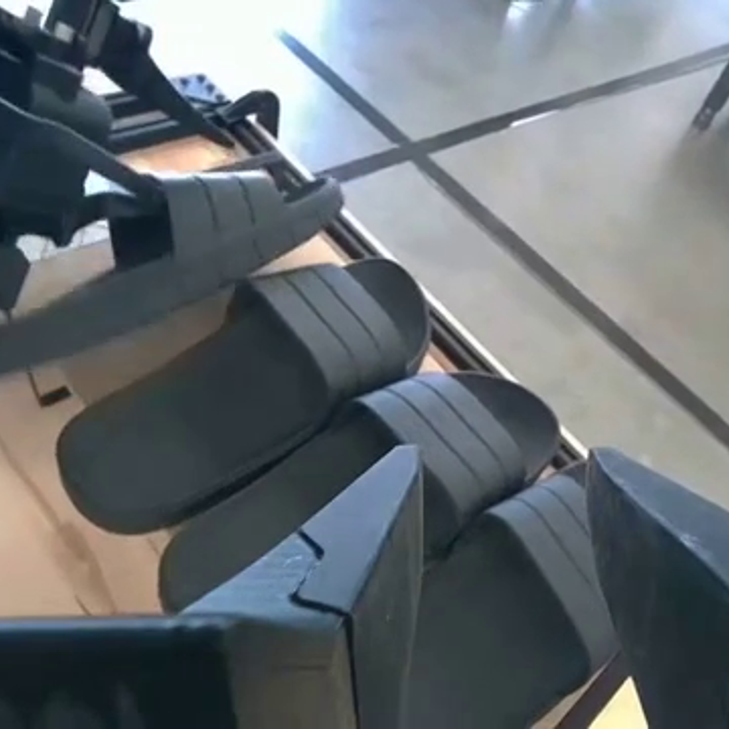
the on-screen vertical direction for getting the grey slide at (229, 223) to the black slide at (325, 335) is down
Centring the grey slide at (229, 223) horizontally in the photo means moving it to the right.
